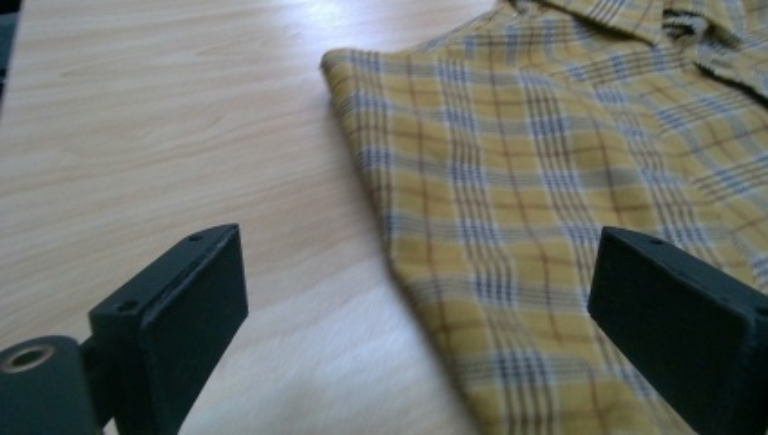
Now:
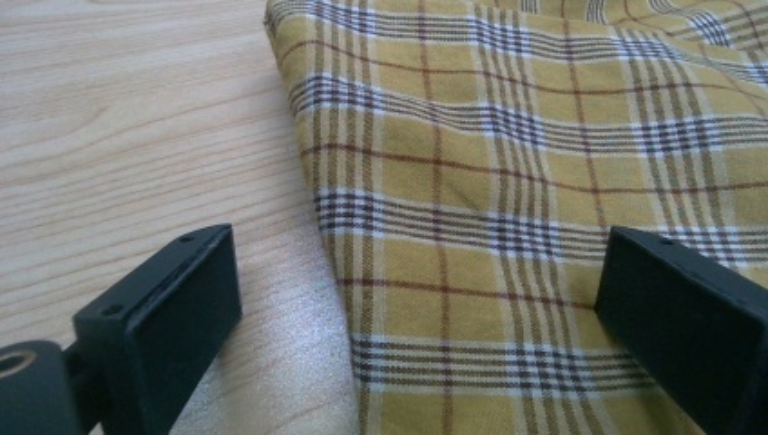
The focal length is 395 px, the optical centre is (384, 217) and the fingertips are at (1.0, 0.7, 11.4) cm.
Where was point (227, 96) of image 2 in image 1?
[295, 109]
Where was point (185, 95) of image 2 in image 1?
[269, 108]
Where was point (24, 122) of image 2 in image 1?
[176, 124]
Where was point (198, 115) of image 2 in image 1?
[279, 119]
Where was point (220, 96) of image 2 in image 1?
[291, 109]
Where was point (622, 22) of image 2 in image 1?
[525, 67]
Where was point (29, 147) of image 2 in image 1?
[181, 138]
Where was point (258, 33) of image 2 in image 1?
[313, 72]
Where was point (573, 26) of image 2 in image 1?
[495, 68]
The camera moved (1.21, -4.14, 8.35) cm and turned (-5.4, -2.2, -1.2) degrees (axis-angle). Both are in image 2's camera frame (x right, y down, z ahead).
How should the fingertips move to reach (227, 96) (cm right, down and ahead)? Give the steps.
In image 1: (295, 109)
Lens distortion: small
Without the rotation = (295, 109) rotated by (5.4, 2.2, 1.2) degrees = (311, 67)
Parallax in x = 311 - 227 = 84 px
Pixels from centre = 311 - 384 = -73 px
Depth = (focal length × move right - pixels from centre × move ahead) / parallax = (395 × 1.21 - (-73) × 8.35) / 84 = (477.95 - (-609.55)) / 84 = 1087.5 / 84 = 12.9 cm
Right of the camera = (x - centre x) × depth / focal length = (227 - 384) × 12.9 / 395 = -5.1 cm
Down from the camera = (y - centre y) × depth / focal length = (96 - 217) × 12.9 / 395 = -4.0 cm
From the fingertips = (right, down, depth) - fingertips = (-5.1, -4.0, 12.9) - (1.0, 0.7, 11.4) = (-6.1, -4.7, 1.5) cm
Would the fingertips close on that exact spot? no
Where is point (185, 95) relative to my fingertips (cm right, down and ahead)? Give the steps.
In image 1: (269, 108)
Lens distortion: small
Without the rotation = (269, 108) rotated by (5.4, 2.2, 1.2) degrees = (285, 66)
Parallax in x = 285 - 185 = 100 px
Pixels from centre = 285 - 384 = -99 px
Depth = (focal length × move right - pixels from centre × move ahead) / parallax = (395 × 1.21 - (-99) × 8.35) / 100 = (477.95 - (-826.65)) / 100 = 1304.6 / 100 = 13.0 cm
Right of the camera = (x - centre x) × depth / focal length = (185 - 384) × 13.0 / 395 = -6.5 cm
Down from the camera = (y - centre y) × depth / focal length = (95 - 217) × 13.0 / 395 = -4.0 cm
From the fingertips = (right, down, depth) - fingertips = (-6.5, -4.0, 13.0) - (1.0, 0.7, 11.4) = (-7.5, -4.7, 1.6) cm
Would the fingertips close on that exact spot? no
